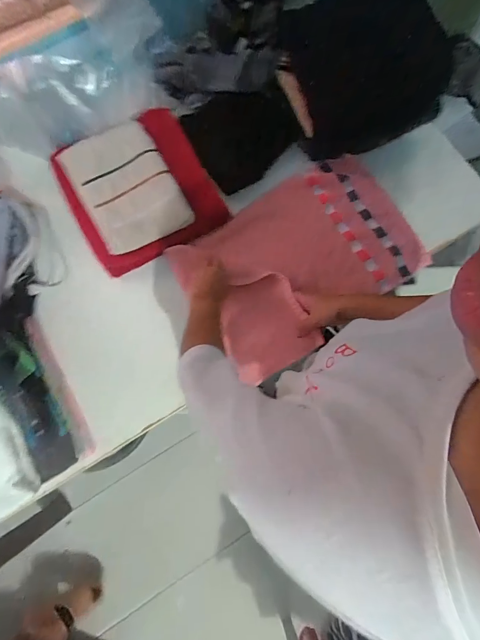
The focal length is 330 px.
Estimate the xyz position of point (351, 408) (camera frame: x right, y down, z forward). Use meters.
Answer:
(0.067, 0.054, 0.201)

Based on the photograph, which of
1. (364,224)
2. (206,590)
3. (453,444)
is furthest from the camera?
(206,590)

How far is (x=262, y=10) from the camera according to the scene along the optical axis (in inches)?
27.46

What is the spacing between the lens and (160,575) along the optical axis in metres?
1.187

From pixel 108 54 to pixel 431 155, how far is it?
719 mm

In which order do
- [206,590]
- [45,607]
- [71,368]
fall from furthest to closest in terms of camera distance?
[206,590] > [45,607] > [71,368]

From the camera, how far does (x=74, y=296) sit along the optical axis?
0.650 metres

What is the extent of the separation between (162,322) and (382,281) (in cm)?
46.0

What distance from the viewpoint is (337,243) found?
0.666 meters

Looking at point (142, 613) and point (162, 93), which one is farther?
point (142, 613)

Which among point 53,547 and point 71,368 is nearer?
point 71,368

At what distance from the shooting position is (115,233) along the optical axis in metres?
0.593

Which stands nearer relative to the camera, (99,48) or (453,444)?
(453,444)

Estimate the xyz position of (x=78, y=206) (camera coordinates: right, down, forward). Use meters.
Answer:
(-0.301, -0.212, 0.621)

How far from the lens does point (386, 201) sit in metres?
0.692

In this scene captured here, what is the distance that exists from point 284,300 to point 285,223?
0.552ft

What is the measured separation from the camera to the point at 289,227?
2.202 feet

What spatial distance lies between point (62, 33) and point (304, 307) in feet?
2.414

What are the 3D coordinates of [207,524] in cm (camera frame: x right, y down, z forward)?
(-12.3, 76.9, 125.6)

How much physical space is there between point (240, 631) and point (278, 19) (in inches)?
69.18

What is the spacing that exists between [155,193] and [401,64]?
1004 mm

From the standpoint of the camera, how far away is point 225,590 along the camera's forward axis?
116.9 cm

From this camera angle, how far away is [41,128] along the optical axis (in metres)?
0.656
